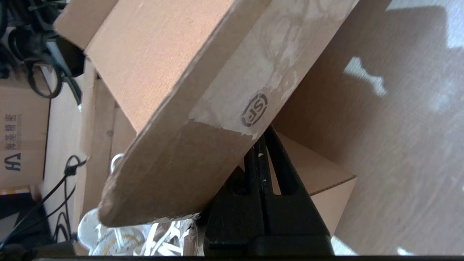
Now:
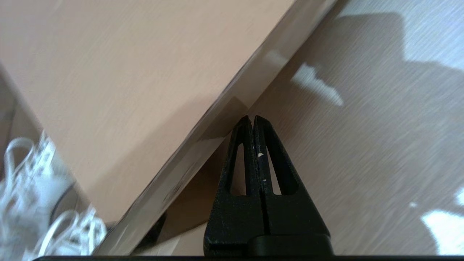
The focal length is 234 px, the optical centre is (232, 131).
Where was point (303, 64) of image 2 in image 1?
[354, 56]
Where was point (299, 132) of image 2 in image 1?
[351, 116]
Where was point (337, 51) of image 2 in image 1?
[383, 42]
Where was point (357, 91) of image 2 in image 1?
[404, 75]
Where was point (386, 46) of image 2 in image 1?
[431, 33]
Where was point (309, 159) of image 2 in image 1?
[361, 138]
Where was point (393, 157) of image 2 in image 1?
[443, 131]
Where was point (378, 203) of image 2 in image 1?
[429, 173]
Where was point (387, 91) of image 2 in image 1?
[433, 72]
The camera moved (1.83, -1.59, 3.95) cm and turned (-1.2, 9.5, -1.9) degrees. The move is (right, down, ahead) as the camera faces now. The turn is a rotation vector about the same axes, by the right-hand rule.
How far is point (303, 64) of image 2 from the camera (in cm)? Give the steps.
In image 1: (354, 56)
Lens distortion: small
Without the rotation = (354, 56) rotated by (1.2, -9.5, 1.9) degrees = (311, 59)
Parallax in x = 311 − 303 = 8 px, too small to triangulate
Depth by eye ≈ 17.5 cm
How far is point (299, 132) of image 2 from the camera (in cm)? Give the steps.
In image 1: (351, 116)
Lens distortion: small
Without the rotation = (351, 116) rotated by (1.2, -9.5, 1.9) degrees = (306, 115)
Parallax in y = 115 − 132 = -17 px
Pixels from centre = 115 − 131 = -16 px
Depth = (focal length × move down − pixels from centre × move ahead) ÷ parallax = (234 × (-1.59) − (-16) × 3.95) ÷ (-17) = (-372.06 − (-63.2)) ÷ (-17) = -308.86 ÷ (-17) = 18.2 cm
